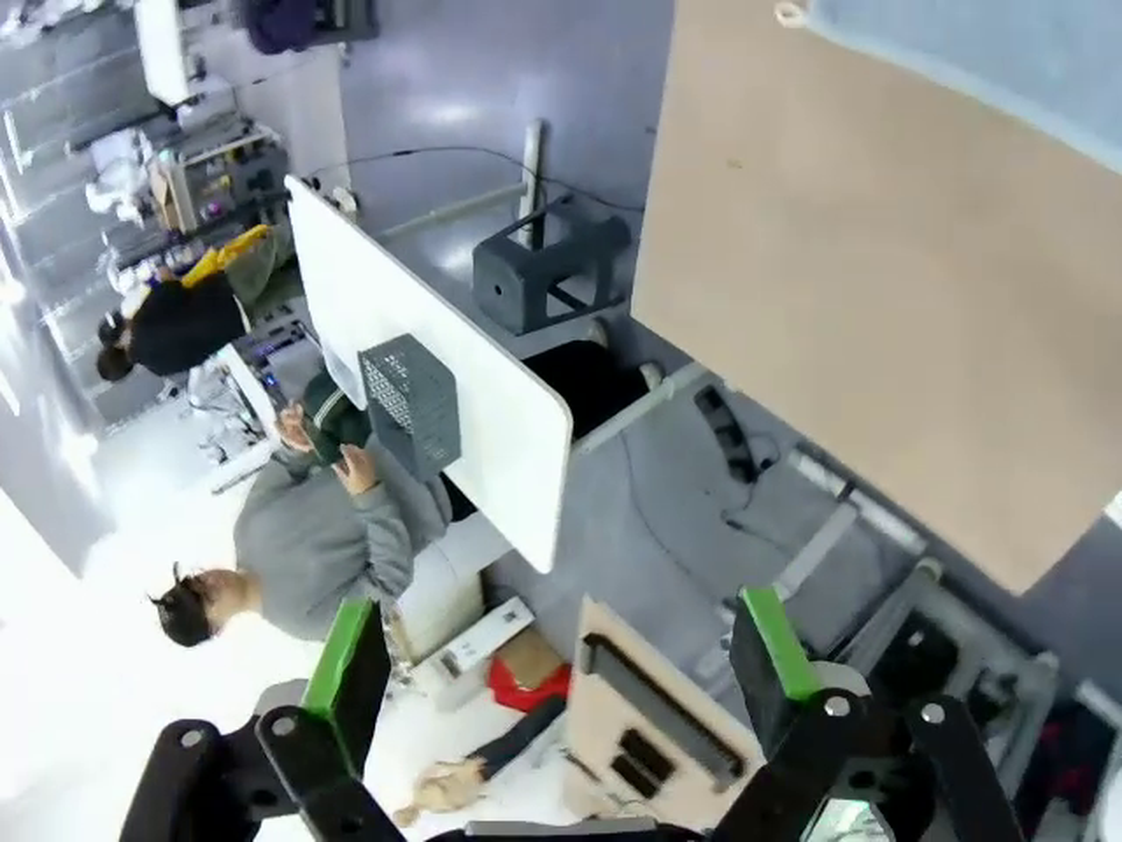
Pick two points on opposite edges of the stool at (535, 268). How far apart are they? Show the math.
Real span ≈ 53.5 cm
Edge pixels: (473, 289), (629, 237)
Span in the image = √((629 - 473)² + (289 - 237)²) = 164 px
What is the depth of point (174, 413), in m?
5.694
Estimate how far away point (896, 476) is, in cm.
62.3
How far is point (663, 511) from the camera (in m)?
2.643
